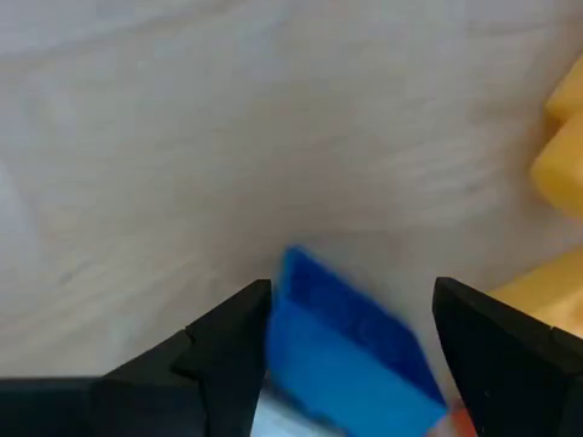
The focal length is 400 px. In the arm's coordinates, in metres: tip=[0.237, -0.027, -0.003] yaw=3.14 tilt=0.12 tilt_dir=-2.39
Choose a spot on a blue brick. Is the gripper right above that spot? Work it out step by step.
Blue brick: at (345, 346)
Where the gripper would land: (349, 291)
Offset right in the picture ≈ -0.004 m
Offset up in the picture ≈ -0.006 m
Picture right, in the arm's axes = (cos(yaw), sin(yaw)) = (cos(3.14), sin(3.14)) = (-1.000, 0.002)
Picture up, in the arm's axes = (-sin(yaw), cos(yaw)) = (-0.002, -1.000)
Move = offset right × picture right + offset up × picture up = -0.004 × (-1.000, 0.002) + (-0.006) × (-0.002, -1.000) = (0.004, 0.006) m
Goal = tip + move = (0.237, -0.027) + (0.004, 0.006) = (0.241, -0.021) m
Length of the move = √(0.004² + 0.006²) = 0.007 m
Lined up (within 0.02 m)? 0.007 < 0.02, so yes
